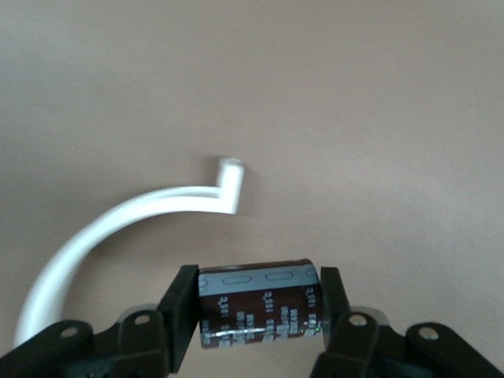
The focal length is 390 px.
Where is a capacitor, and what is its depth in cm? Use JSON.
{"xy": [260, 303], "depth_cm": 14.1}
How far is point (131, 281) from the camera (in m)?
0.210
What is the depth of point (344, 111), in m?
0.232
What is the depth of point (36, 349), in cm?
9.9
